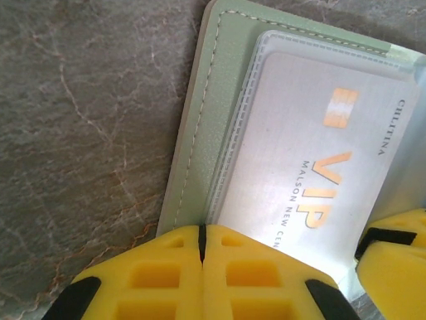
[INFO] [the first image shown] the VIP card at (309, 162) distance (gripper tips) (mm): 39
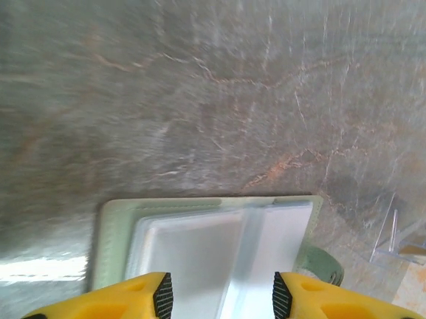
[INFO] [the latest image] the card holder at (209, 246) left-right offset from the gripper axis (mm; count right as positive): -7
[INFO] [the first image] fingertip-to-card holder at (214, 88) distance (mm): 45
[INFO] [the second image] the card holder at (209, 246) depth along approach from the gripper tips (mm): 48
